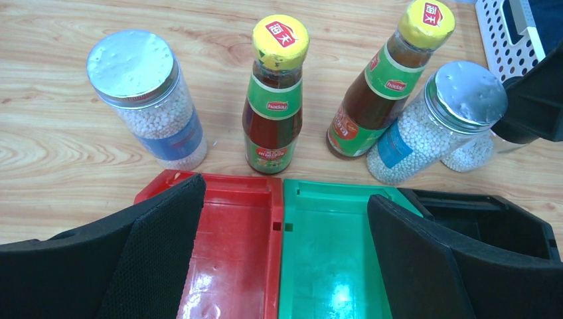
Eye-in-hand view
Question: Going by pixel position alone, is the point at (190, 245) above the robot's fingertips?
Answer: No.

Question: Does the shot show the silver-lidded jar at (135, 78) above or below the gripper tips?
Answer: In the shot, the silver-lidded jar at (135, 78) is above the gripper tips.

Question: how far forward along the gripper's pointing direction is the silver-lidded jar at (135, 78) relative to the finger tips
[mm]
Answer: 80 millimetres from the fingertips.

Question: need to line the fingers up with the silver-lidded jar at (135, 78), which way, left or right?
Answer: For the silver-lidded jar at (135, 78), it's left.

